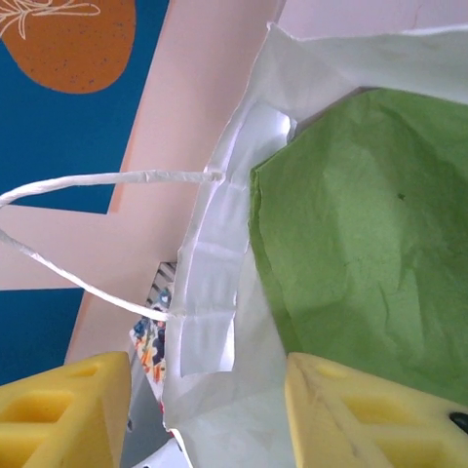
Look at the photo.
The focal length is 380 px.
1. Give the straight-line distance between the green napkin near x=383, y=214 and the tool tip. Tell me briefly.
Something like 176 mm.
